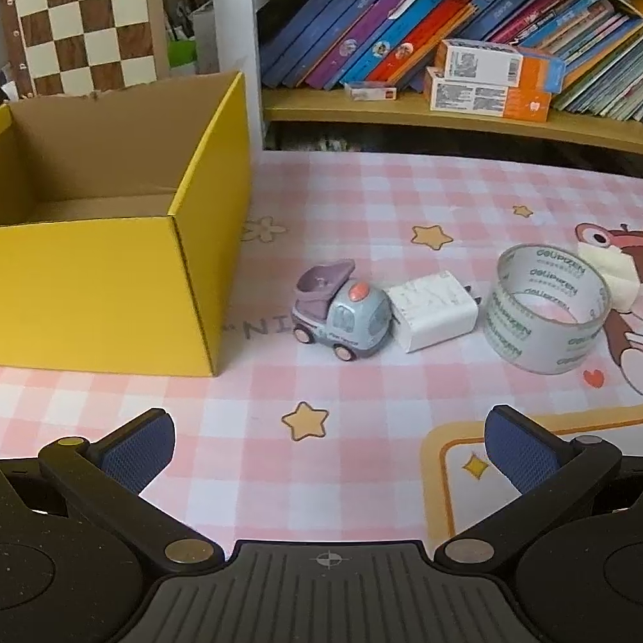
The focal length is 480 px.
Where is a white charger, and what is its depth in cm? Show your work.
Position in the image: (433, 310)
Edges: (422, 276), (442, 342)
Apparent size = sqrt((442 - 422)^2 + (342 - 276)^2) = 69 px
Actual size ≈ 4.5 cm
Distance = focal length * actual size / apparent size = 480 * 4.5 / 69 = 31.3 cm
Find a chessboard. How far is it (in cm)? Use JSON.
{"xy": [81, 1], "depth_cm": 30.2}
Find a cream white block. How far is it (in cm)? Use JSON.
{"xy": [619, 273], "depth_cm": 31.9}
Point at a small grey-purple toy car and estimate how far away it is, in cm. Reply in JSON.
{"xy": [341, 312], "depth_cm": 27.8}
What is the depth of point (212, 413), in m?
0.265
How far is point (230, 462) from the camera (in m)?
0.243
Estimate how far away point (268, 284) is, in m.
0.348
